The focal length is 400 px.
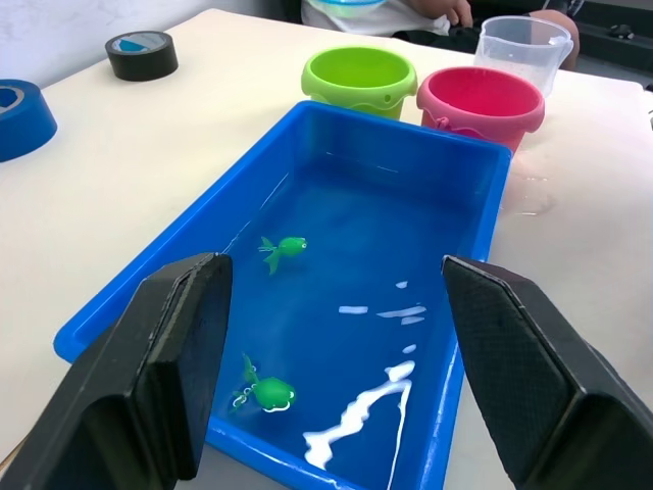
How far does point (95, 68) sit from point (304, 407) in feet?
2.259

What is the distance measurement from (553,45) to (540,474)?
53.6 cm

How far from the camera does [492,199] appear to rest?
0.964ft

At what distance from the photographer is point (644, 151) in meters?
0.459

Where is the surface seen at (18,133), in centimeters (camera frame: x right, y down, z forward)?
(-34.4, -13.2, 45.2)

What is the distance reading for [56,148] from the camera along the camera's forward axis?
47.4 cm

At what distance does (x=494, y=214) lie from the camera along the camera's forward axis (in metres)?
0.280

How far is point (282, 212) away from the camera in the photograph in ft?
1.172

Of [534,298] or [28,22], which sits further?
[28,22]

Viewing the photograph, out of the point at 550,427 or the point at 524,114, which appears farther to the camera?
the point at 524,114

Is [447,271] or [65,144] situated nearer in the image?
[447,271]

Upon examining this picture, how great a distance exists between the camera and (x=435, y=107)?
0.365 meters

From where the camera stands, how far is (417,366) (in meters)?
0.252

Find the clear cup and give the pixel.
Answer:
[521,52]

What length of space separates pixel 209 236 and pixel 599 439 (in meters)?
0.269

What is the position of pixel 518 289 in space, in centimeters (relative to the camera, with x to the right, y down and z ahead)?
(3.5, 0.7, 7.1)

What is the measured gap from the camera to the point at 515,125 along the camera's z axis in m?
0.354
